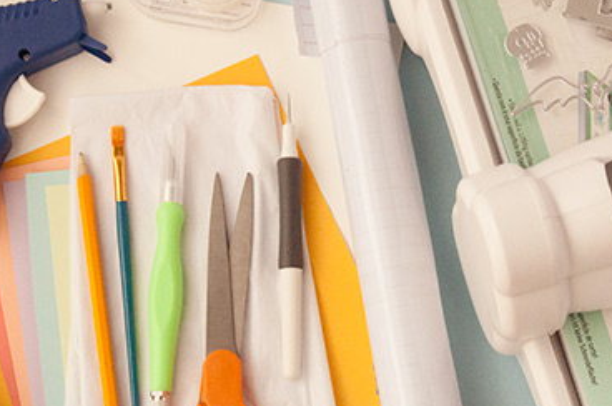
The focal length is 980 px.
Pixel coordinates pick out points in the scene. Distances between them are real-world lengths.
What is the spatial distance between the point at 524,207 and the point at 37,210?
0.36 metres

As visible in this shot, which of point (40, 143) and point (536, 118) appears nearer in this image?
point (536, 118)

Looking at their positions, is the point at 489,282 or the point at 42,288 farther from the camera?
the point at 42,288

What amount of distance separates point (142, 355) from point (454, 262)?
228 millimetres

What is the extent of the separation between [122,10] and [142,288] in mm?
218

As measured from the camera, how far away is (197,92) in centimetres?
73

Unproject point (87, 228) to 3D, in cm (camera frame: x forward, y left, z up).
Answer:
(69, 15, -2)

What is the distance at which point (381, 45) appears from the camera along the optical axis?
707 mm

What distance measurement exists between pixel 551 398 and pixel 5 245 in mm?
398

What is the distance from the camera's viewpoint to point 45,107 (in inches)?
29.1

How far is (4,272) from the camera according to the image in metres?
0.71

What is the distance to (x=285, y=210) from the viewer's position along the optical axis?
0.68 meters

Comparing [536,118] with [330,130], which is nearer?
[536,118]

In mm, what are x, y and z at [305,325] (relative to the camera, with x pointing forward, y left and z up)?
(680, 0, -85)

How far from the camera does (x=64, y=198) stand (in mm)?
719

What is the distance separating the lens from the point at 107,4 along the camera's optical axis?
75 cm

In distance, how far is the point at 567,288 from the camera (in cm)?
55

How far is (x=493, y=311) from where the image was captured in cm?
57

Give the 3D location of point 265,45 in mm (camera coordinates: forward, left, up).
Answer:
(746, 30, 119)

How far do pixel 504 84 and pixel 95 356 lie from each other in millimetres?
330

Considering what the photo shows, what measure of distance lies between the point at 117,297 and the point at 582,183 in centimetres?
33
